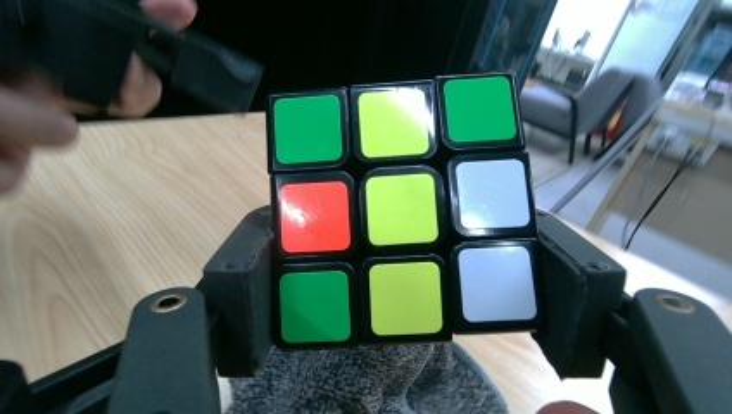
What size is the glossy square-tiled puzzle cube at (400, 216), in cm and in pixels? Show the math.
True size: about 5.8 cm
Opposite edges: (394, 82), (407, 341)
Size in pixels = sqrt((407 - 394)^2 + (341 - 82)^2) = 259 px
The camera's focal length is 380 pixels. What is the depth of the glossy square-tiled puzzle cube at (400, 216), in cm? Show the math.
Depth = focal length * true size / size in pixels = 380 * 5.8 / 259 = 8.5 cm
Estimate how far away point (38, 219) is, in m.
0.271
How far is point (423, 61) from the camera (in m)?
1.352
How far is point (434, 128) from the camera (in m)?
0.085
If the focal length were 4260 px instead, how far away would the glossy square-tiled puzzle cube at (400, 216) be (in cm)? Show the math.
Depth = focal length * true size / size in pixels = 4260 * 5.8 / 259 = 95.4 cm
